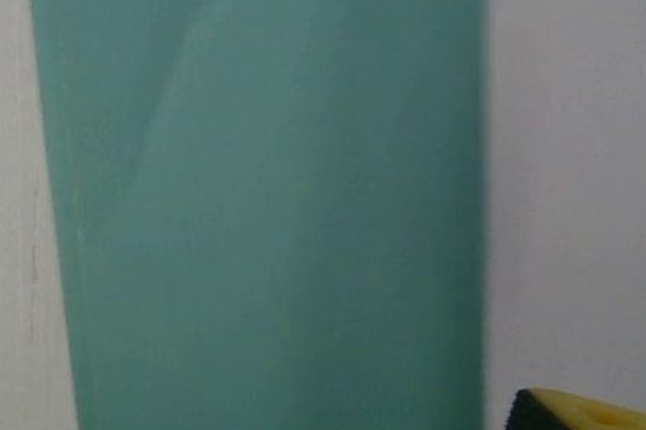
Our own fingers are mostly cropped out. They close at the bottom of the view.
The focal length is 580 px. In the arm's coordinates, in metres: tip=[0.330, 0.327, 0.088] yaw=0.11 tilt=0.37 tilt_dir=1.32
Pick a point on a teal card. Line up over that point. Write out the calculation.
Teal card: at (259, 22)
Where the gripper would land: (215, 304)
Gap right in the image ≈ 0.011 m
Gap up in the image ≈ 0.074 m
Image right, in the arm's axes = (cos(yaw), sin(yaw)) = (cos(0.11), sin(0.11)) = (0.994, 0.110)
Image up, in the arm's axes = (-sin(yaw), cos(yaw)) = (-0.110, 0.994)
Move = gap right * image right + gap up * image up = 0.011 * (0.994, 0.110) + 0.074 * (-0.110, 0.994) = (0.003, 0.075) m
New position = tip + move = (0.330, 0.327) + (0.003, 0.075) = (0.333, 0.402) m
Length of the move = sqrt(0.003^2 + 0.075^2) = 0.075 m
Lined up already (within 0.02 m)? 0.075 >= 0.02, so no
